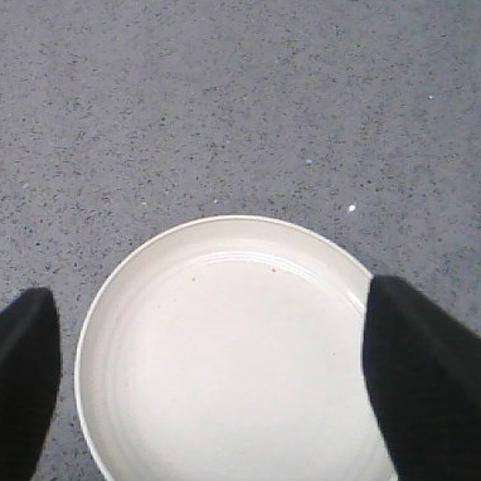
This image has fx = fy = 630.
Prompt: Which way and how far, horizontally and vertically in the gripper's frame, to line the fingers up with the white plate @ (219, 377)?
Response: 0.8 centimeters to the right and 17.9 centimeters down.

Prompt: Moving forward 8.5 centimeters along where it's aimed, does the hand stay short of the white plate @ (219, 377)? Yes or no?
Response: Yes.

